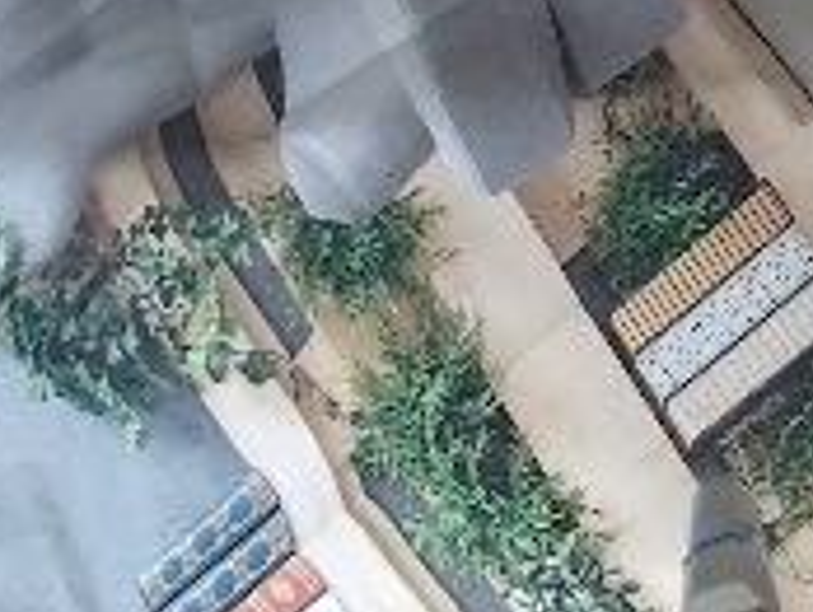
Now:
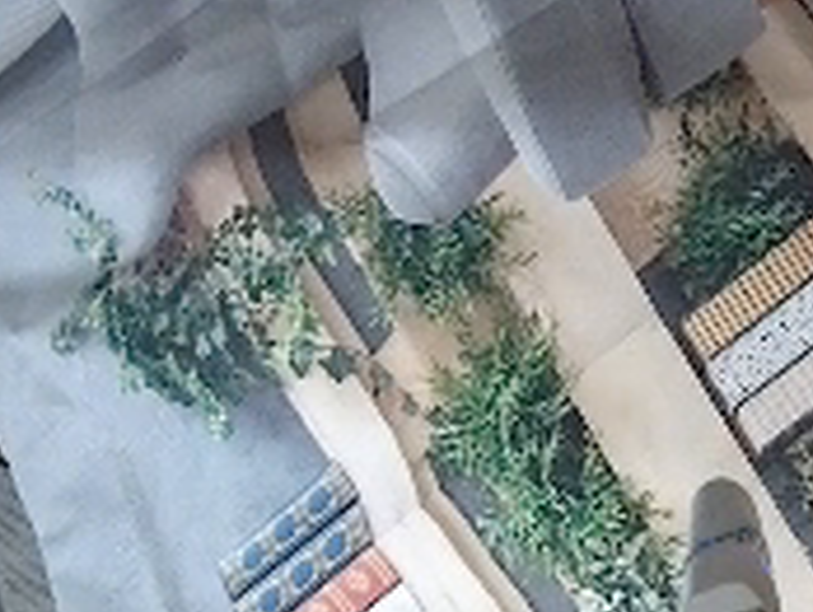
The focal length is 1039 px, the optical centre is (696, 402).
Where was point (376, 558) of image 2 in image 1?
[300, 566]
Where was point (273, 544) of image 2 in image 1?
[193, 555]
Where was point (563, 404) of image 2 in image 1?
[489, 402]
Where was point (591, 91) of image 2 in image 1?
[511, 83]
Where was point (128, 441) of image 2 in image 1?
[39, 454]
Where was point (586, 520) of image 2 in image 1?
[516, 520]
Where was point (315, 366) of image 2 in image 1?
[232, 370]
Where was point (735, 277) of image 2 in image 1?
[662, 269]
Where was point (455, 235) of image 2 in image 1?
[375, 232]
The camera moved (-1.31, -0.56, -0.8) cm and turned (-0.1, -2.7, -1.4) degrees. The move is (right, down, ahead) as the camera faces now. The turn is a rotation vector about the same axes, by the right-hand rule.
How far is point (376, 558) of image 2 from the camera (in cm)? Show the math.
Match in image 1: (300, 566)
Lens distortion: small, but non-square pixels can throw off triangulation
Depth by eye ≈ 72.9 cm
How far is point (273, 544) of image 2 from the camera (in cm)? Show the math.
Match in image 1: (193, 555)
Lens distortion: small, but non-square pixels can throw off triangulation
Depth by eye ≈ 76.9 cm
